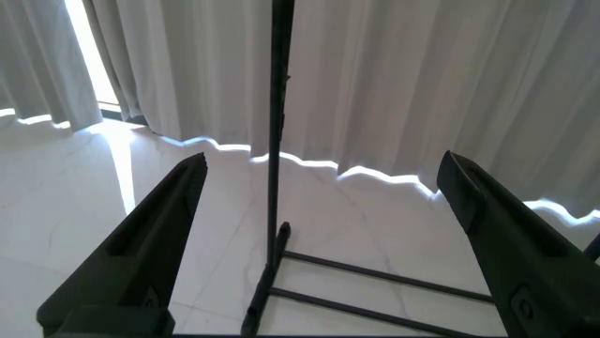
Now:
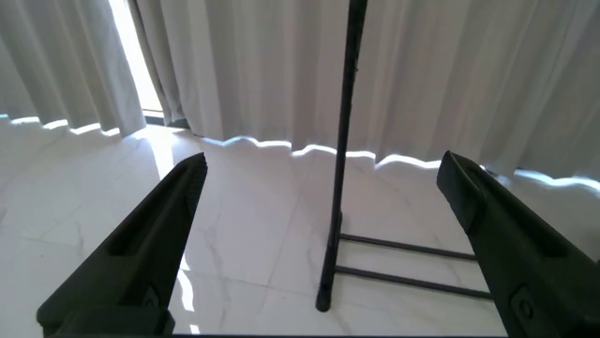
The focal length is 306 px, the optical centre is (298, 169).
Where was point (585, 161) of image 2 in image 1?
[551, 184]
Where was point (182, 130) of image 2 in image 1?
[141, 127]
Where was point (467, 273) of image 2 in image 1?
[413, 302]
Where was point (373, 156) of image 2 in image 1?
[336, 167]
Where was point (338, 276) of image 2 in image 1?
[273, 299]
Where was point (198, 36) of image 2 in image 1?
[153, 28]
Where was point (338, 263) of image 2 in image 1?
[275, 284]
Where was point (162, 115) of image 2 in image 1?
[120, 109]
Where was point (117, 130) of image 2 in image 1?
[68, 124]
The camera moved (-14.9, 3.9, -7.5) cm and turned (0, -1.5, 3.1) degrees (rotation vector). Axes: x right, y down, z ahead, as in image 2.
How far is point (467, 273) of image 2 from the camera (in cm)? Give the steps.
In image 1: (413, 302)
Lens distortion: small
Without the rotation = (413, 302) rotated by (0, 1.5, -3.1) degrees = (429, 297)
Shift in x = 429 − 467 = -38 px
Pixels from centre = 429 − 298 = 131 px
Depth = (focal length × move right − pixels from centre × move ahead) / shift = (306 × (-14.9) − 131 × (-7.5)) / (-38) = (-4559.4 − (-982.5)) / (-38) = -3576.9 / (-38) = 94.1 cm
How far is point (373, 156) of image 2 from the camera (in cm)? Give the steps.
In image 1: (336, 167)
Lens distortion: small
Without the rotation = (336, 167) rotated by (0, 1.5, -3.1) degrees = (344, 165)
Shift in x = 344 − 373 = -29 px
Pixels from centre = 344 − 298 = 46 px
Depth = (focal length × move right − pixels from centre × move ahead) / shift = (306 × (-14.9) − 46 × (-7.5)) / (-29) = (-4559.4 − (-345)) / (-29) = -4214.4 / (-29) = 145.3 cm
